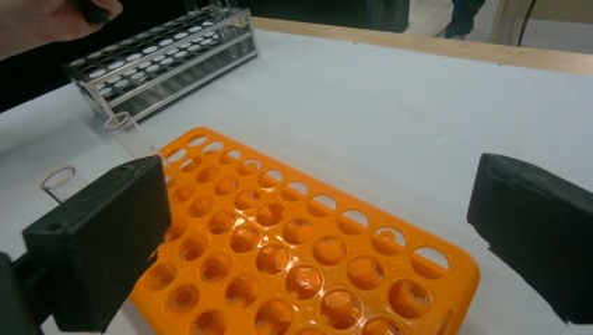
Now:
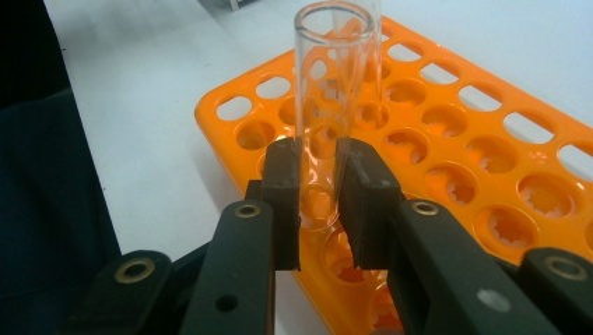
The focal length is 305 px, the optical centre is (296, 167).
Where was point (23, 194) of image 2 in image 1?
out of view
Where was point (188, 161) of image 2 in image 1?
hidden
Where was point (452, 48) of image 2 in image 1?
[273, 131]
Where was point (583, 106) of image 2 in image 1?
[346, 153]
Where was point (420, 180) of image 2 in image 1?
[206, 223]
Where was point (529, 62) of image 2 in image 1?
[318, 131]
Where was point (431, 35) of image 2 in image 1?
[260, 125]
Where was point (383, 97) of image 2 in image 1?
[195, 179]
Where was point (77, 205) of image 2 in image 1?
out of view
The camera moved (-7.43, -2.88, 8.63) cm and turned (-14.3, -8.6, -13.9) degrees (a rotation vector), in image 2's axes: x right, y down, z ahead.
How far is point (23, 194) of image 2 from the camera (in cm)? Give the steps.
Same point in image 1: out of view, so can't triangulate
Estimated depth ~ 26.4 cm
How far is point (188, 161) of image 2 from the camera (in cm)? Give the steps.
Same point in image 1: hidden, so can't triangulate
Estimated depth ~ 19.4 cm
